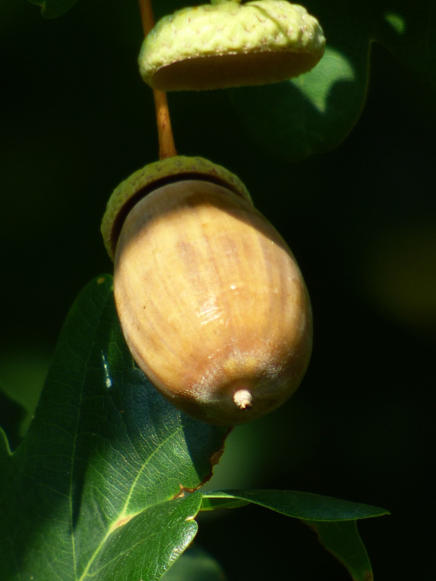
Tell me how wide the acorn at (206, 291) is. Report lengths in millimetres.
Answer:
15
